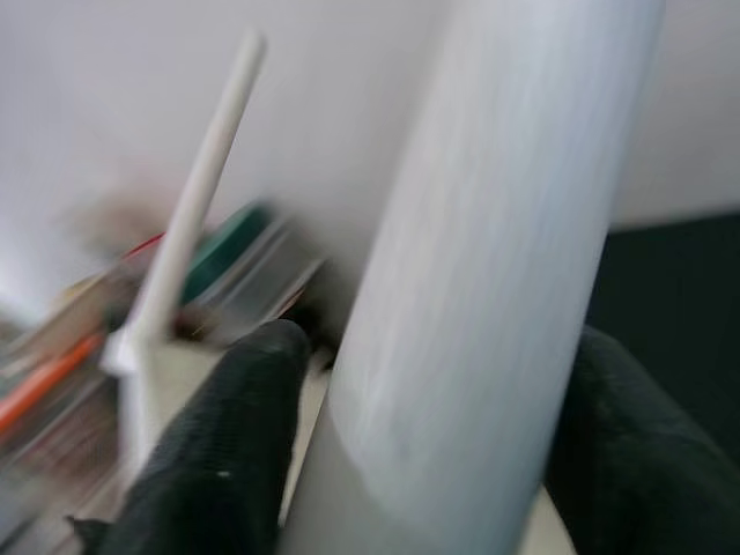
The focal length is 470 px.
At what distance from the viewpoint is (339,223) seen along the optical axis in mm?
828

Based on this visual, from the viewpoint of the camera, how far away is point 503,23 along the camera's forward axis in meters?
0.071

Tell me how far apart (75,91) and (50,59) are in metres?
0.064

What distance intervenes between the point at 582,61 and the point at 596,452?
0.184ft

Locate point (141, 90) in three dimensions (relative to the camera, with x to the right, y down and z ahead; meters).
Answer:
(-0.391, -0.319, 0.792)

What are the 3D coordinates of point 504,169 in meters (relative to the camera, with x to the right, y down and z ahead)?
(0.019, -0.016, 0.068)

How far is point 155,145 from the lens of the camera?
829mm

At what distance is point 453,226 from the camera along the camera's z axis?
0.223 feet

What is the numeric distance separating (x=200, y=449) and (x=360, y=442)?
0.069 ft

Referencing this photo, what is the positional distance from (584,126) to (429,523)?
0.197ft

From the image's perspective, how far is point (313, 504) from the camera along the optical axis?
6.7 cm

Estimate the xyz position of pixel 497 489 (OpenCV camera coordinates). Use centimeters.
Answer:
(1.7, 2.9, 6.4)

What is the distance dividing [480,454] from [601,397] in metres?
0.019

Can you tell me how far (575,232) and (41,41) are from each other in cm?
103.2

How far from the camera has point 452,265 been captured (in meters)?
0.067

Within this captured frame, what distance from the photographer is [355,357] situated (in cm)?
7.0

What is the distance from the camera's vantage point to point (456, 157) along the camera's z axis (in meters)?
0.070

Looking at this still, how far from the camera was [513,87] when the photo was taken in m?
0.070
